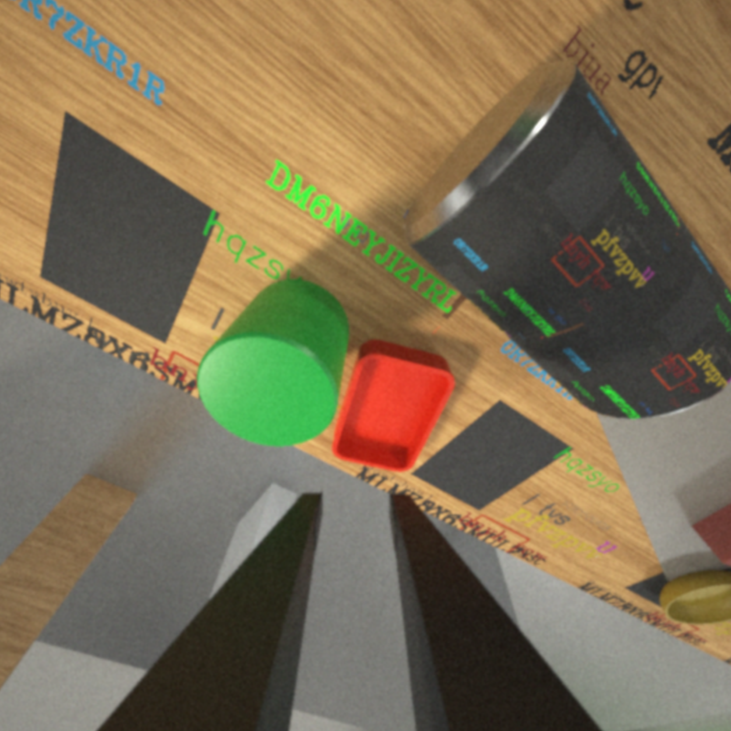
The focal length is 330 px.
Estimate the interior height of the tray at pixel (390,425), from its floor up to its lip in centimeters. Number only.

1.4

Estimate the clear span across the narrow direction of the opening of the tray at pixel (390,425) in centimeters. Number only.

4.9

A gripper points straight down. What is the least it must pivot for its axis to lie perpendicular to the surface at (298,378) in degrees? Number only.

0

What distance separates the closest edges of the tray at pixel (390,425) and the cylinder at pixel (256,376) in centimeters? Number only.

0.8

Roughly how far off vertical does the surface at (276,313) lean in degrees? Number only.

0

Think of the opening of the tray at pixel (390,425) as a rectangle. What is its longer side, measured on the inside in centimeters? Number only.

7.8

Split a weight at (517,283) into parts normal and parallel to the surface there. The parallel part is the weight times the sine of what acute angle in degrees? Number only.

30

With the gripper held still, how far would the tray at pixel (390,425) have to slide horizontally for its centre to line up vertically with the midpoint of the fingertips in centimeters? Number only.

3.9

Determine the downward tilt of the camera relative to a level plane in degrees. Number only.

58

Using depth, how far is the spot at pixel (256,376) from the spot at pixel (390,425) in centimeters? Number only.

11.5

